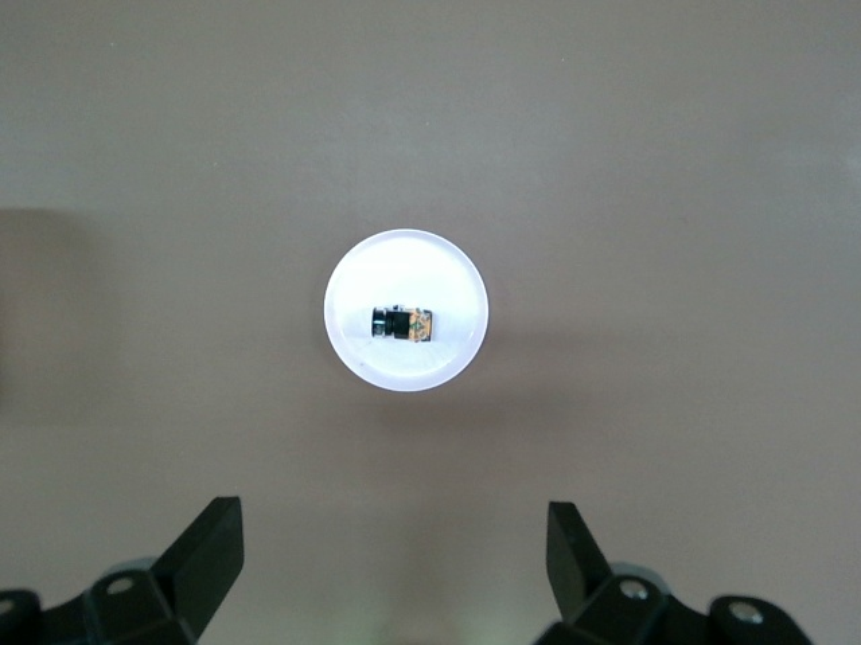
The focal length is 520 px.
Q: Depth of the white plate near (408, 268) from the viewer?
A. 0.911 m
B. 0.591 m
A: B
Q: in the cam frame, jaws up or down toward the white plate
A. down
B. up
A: B
